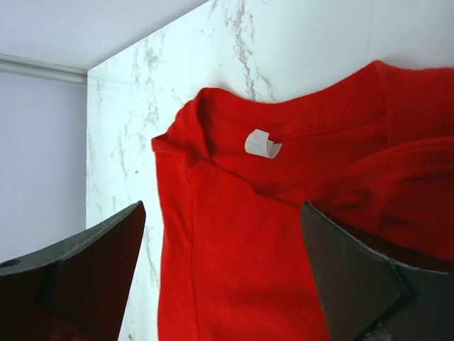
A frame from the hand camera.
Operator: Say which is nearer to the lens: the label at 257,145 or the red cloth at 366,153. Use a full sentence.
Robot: Between the label at 257,145 and the red cloth at 366,153, the lens is nearest to the red cloth.
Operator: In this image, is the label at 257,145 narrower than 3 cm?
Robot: Yes
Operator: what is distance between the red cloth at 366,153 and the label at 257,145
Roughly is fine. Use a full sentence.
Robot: Taking depth into account, the red cloth at 366,153 and the label at 257,145 are 7 cm apart.
